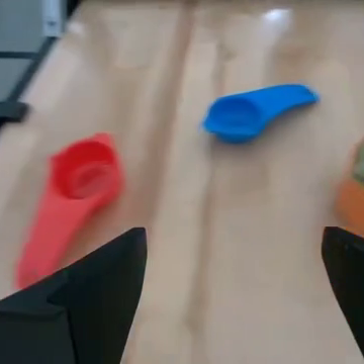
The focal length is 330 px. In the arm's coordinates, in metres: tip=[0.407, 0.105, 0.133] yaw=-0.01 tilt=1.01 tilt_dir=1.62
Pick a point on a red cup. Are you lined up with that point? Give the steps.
Red cup: at (75, 197)
Spot straight below the gripper: (236, 335)
Error right in the picture ≈ -0.126 m
Error up in the picture ≈ 0.104 m
Picture right, in the arm's axes = (cos(yaw), sin(yaw)) = (cos(-0.01), sin(-0.01)) = (1.000, -0.010)
Picture up, in the arm's axes = (-sin(yaw), cos(yaw)) = (0.010, 1.000)
Move = error right · picture right + error up · picture up = -0.126 · (1.000, -0.010) + 0.104 · (0.010, 1.000) = (-0.125, 0.105) m
Target = tip + move = (0.407, 0.105) + (-0.125, 0.105) = (0.282, 0.210) m
Length of the move = √((-0.125)² + 0.105²) = 0.163 m
Lined up (within 0.02 m)? 0.163 ≥ 0.02, so no
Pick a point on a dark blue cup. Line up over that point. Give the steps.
Dark blue cup: at (254, 111)
Spot straight below the gripper: (236, 335)
Error right in the picture ≈ 0.029 m
Error up in the picture ≈ 0.191 m
Picture right, in the arm's axes = (cos(yaw), sin(yaw)) = (cos(-0.01), sin(-0.01)) = (1.000, -0.010)
Picture up, in the arm's axes = (-sin(yaw), cos(yaw)) = (0.010, 1.000)
Move = error right · picture right + error up · picture up = 0.029 · (1.000, -0.010) + 0.191 · (0.010, 1.000) = (0.031, 0.191) m
Target = tip + move = (0.407, 0.105) + (0.031, 0.191) = (0.438, 0.296) m
Length of the move = √(0.031² + 0.191²) = 0.193 m
Lined up already (within 0.02 m)? 0.193 ≥ 0.02, so no
